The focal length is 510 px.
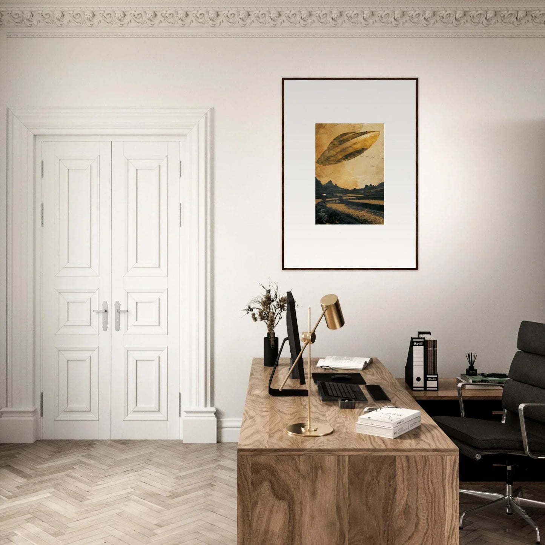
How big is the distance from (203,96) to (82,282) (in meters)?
1.76

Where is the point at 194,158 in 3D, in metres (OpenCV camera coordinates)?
(-0.61, -0.89, 3.99)

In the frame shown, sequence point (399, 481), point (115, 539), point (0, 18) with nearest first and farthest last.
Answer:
point (399, 481)
point (115, 539)
point (0, 18)

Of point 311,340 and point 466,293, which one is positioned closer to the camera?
point 311,340

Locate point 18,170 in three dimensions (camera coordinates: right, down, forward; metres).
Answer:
(-1.98, -0.80, 4.00)

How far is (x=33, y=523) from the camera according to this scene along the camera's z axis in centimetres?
279

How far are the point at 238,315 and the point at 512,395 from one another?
201cm

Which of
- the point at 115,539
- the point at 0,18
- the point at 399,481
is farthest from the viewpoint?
the point at 0,18

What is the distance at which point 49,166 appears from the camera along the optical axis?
407cm

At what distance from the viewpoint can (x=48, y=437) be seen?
4.09m

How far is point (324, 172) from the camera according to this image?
13.1ft

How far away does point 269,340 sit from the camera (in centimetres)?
333

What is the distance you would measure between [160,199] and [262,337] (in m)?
1.37

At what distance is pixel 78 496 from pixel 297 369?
155 centimetres

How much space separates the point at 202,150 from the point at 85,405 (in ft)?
7.31

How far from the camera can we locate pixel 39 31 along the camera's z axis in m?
3.97

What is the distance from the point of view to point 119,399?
409cm

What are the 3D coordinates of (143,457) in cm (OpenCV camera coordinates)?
(-93, 134, 371)

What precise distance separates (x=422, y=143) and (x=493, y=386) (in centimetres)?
189

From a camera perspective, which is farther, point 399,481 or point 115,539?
point 115,539

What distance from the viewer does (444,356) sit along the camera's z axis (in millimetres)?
4051

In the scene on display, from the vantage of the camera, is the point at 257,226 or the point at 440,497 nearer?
the point at 440,497

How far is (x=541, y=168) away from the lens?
157 inches
